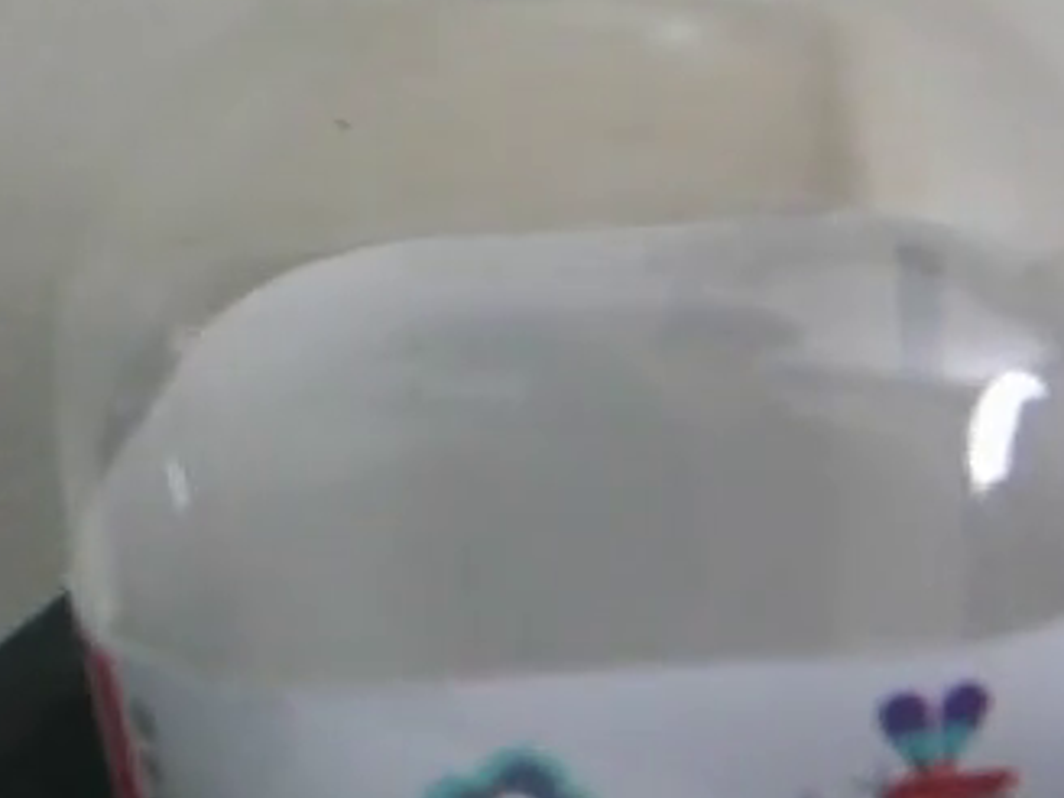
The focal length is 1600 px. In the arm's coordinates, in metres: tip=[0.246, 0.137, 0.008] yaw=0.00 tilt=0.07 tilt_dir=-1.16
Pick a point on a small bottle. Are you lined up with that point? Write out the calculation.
Small bottle: pixel (744, 731)
Where the gripper would land: (662, 464)
Offset right in the image ≈ 0.001 m
Offset up in the image ≈ 0.025 m (as if seen from straight overhead; perspective puts the point's pixel below the landing spot)
Image right, in the arm's axes = (cos(yaw), sin(yaw)) = (cos(0.00), sin(0.00)) = (1.000, 0.000)
Image up, in the arm's axes = (-sin(yaw), cos(yaw)) = (0.000, 1.000)
Move = offset right × image right + offset up × image up = 0.001 × (1.000, 0.000) + 0.025 × (0.000, 1.000) = (0.001, 0.025) m
Target = tip + move = (0.246, 0.137) + (0.001, 0.025) = (0.247, 0.162) m
Length of the move = √(0.001² + 0.025²) = 0.025 m
Lined up (within 0.02 m)? 0.025 ≥ 0.02, so no
